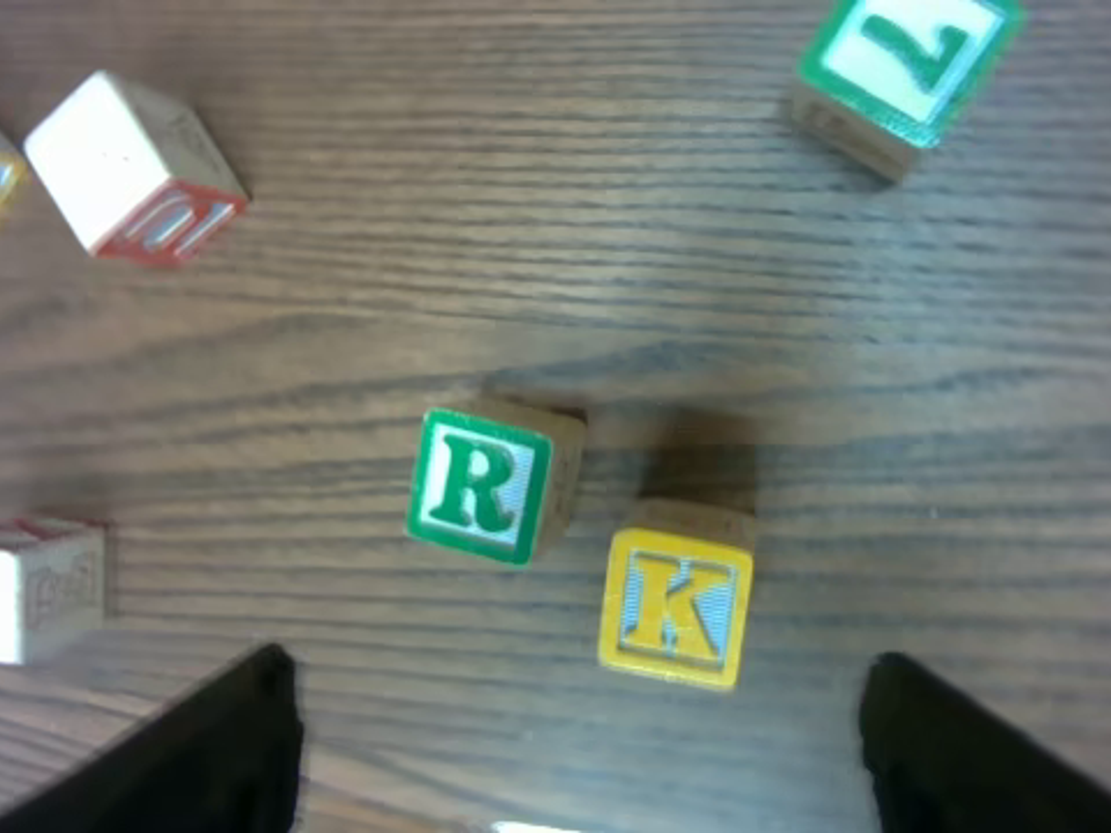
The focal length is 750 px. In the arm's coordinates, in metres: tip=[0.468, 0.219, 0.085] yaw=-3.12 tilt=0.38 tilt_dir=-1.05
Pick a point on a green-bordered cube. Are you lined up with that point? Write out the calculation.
Green-bordered cube: at (901, 56)
Spot straight below the gripper: (655, 554)
Offset right in the picture ~ 0.043 m
Offset up in the picture ~ 0.095 m
Picture right, in the arm's axes = (cos(yaw), sin(yaw)) = (cos(-3.12), sin(-3.12)) = (-1.000, -0.022)
Picture up, in the arm's axes = (-sin(yaw), cos(yaw)) = (0.022, -1.000)
Move = offset right * picture right + offset up * picture up = 0.043 * (-1.000, -0.022) + 0.095 * (0.022, -1.000) = (-0.041, -0.096) m
Target = tip + move = (0.468, 0.219) + (-0.041, -0.096) = (0.427, 0.123) m
Length of the move = sqrt((-0.041)**2 + (-0.096)**2) = 0.104 m
Lined up (within 0.02 m)? 0.104 >= 0.02, so no
